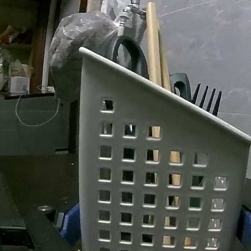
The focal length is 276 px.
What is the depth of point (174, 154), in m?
0.115
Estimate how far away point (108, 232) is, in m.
0.120
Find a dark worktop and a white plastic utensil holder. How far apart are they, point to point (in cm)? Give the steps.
Dark worktop: at (33, 180), depth ≈ 45.6 cm
White plastic utensil holder: at (163, 188), depth ≈ 11.5 cm
Offset across the image ≈ 23.6 cm
Depth offset = 45.6 - 11.5 = 34.1 cm
Total distance = √(offset across the image² + depth offset²) = √(23.6² + 34.1²) = 41.5 cm
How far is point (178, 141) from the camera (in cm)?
11.2
